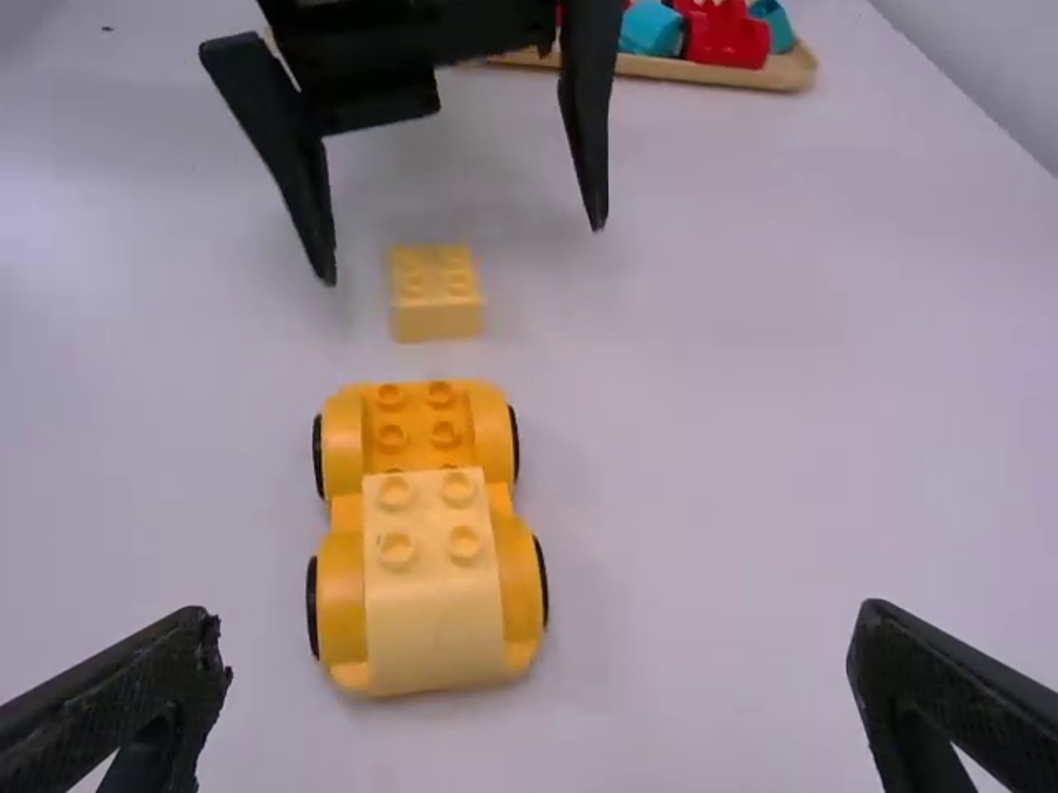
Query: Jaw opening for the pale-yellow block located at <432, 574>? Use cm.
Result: 3.1cm
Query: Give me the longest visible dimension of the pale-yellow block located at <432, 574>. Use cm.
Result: 5.4cm
